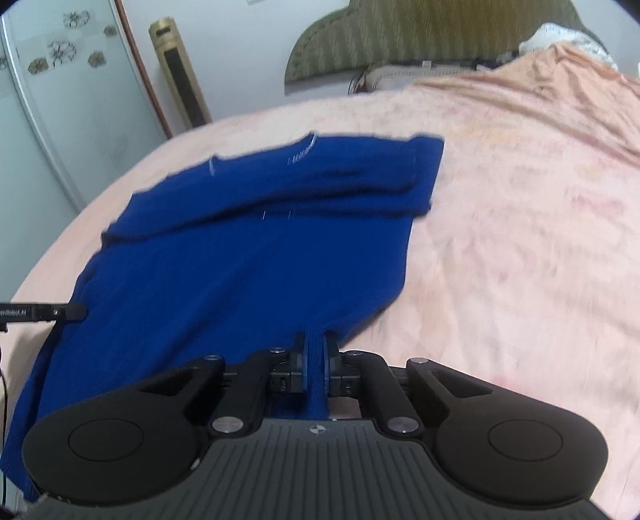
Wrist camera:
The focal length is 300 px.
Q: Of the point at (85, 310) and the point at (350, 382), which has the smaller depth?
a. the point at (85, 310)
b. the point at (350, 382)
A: b.
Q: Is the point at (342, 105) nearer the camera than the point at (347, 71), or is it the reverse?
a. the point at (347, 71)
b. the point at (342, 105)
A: b.
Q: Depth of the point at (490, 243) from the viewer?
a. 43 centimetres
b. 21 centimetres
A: b.
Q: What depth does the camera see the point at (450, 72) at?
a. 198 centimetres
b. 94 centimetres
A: b.
